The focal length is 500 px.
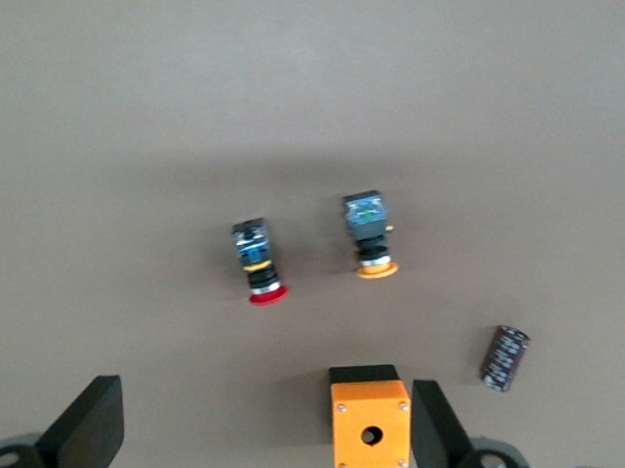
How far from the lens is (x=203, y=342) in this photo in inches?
20.16

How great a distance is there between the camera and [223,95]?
44.8 centimetres

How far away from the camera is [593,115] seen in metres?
0.472

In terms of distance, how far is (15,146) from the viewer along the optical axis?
449 millimetres

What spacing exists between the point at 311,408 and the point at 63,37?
0.440 m

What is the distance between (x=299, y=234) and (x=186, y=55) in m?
0.197

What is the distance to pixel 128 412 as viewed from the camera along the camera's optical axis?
1.733 ft

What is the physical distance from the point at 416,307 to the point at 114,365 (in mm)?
319

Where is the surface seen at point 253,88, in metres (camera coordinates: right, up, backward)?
(-0.055, 0.134, -0.448)

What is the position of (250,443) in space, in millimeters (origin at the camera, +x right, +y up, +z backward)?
(-68, -228, -546)

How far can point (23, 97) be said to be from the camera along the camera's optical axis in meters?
0.438

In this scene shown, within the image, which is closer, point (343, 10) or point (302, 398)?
point (343, 10)

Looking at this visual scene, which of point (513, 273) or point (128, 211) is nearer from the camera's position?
point (128, 211)

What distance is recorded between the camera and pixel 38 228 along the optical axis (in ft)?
1.546

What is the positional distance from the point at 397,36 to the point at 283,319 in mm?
296

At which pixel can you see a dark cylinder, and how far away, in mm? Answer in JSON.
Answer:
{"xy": [504, 357], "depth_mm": 510}

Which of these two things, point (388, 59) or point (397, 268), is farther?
point (397, 268)

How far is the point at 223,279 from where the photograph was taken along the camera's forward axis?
0.496 meters
